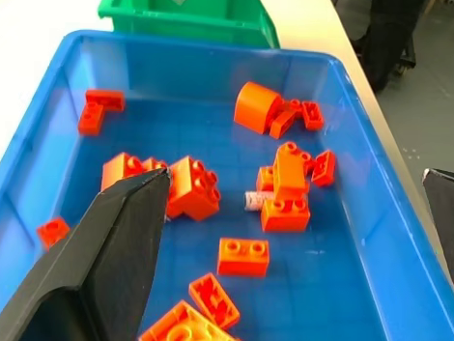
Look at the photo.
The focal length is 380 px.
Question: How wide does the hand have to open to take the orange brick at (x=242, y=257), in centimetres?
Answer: approximately 2.2 centimeters

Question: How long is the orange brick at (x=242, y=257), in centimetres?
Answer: approximately 3.1 centimeters

